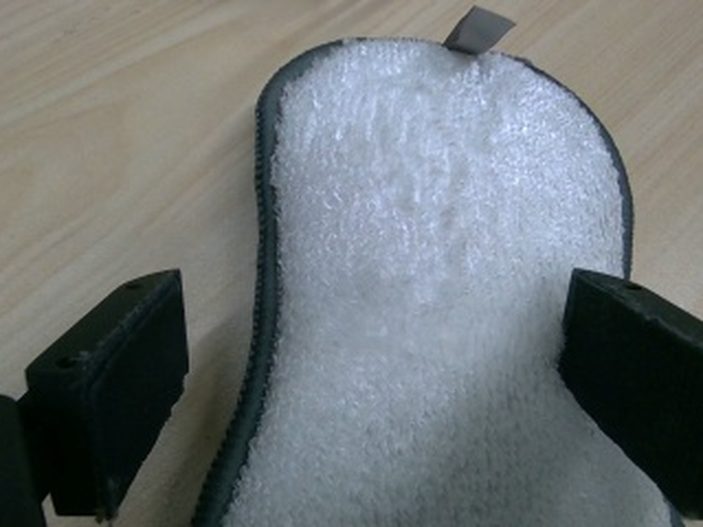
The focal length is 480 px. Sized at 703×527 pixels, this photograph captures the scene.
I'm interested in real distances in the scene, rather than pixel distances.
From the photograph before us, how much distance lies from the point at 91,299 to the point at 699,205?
0.546 ft

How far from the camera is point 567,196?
11.2 cm

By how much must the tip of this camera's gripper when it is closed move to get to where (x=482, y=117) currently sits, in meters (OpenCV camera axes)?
(0.028, -0.044, 0.007)

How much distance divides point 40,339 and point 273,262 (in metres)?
0.059

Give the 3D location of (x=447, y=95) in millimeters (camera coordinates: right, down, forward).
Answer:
(24, -43, 123)

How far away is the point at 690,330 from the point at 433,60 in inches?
3.62

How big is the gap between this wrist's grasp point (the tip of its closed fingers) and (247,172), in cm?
4.7

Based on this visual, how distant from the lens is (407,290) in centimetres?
9.8

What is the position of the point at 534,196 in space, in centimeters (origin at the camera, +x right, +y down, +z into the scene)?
(4.2, -1.5, 11.1)

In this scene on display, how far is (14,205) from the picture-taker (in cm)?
11.8

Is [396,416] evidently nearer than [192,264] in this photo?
Yes

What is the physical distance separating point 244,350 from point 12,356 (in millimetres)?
53

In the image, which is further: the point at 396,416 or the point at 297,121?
the point at 297,121

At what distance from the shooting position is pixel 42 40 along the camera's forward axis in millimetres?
137

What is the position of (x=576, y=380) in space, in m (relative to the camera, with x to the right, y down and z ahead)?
(0.042, 0.022, 0.091)

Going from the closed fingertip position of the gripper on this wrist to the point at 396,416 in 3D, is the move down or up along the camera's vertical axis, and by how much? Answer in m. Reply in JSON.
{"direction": "down", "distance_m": 0.021}

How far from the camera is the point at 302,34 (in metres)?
0.148

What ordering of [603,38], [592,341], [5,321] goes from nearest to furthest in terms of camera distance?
[592,341], [5,321], [603,38]

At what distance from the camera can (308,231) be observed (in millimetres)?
101

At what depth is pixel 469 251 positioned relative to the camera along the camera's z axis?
0.102 meters

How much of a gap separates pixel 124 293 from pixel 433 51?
4.03 inches

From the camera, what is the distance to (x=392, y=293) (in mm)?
97

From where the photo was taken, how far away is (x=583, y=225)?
0.358 ft

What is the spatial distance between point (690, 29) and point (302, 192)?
15.4 centimetres

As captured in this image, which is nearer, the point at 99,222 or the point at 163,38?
the point at 99,222

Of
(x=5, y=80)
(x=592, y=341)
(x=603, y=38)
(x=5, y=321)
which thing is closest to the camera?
(x=592, y=341)

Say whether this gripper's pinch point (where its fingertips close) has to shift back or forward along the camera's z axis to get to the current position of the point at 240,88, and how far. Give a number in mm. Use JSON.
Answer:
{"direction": "forward", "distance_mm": 24}
